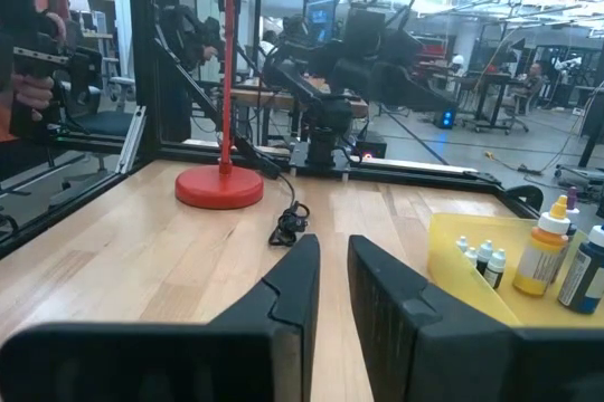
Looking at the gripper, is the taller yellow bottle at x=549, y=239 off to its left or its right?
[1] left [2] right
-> 2
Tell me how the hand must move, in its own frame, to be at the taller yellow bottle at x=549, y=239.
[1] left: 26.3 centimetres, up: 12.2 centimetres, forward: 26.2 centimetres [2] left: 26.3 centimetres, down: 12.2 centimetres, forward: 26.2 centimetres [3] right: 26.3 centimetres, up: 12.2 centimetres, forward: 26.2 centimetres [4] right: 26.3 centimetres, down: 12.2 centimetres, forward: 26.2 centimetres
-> 4
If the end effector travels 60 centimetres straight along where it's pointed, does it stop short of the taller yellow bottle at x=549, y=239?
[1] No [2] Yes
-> 1
